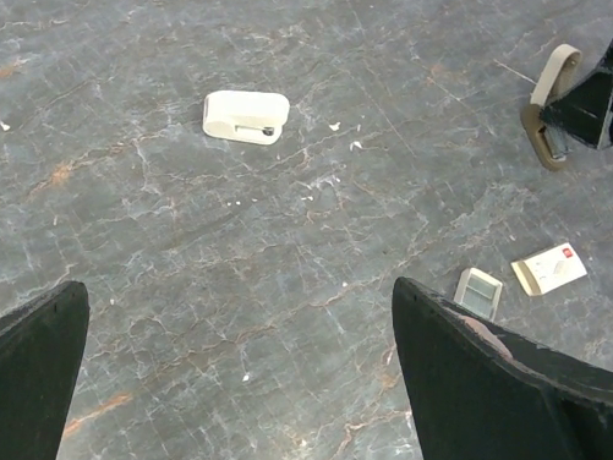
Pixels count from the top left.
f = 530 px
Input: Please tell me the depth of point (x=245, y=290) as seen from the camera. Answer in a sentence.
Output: From the viewpoint of this photo, point (x=245, y=290) is 15.2 in away.
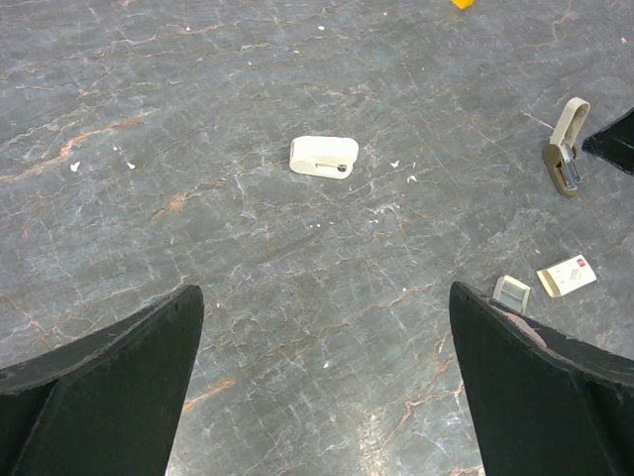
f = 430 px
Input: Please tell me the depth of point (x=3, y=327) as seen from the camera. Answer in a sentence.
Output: From the viewpoint of this photo, point (x=3, y=327) is 13.1 in away.
